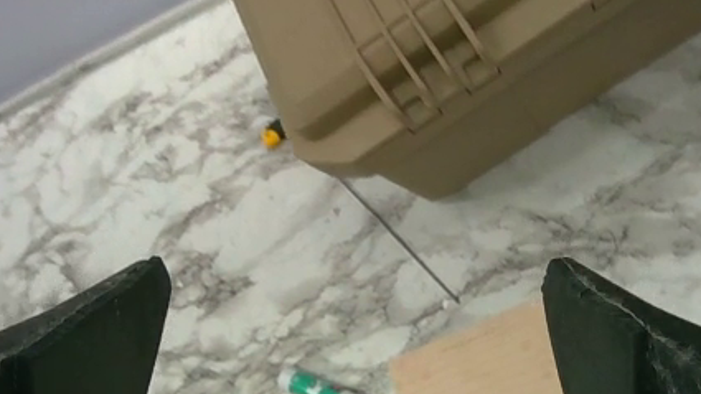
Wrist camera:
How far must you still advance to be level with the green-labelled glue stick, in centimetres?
Around 13.8 centimeters forward.

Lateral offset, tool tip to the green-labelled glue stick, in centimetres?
That's 5.0 centimeters to the left.

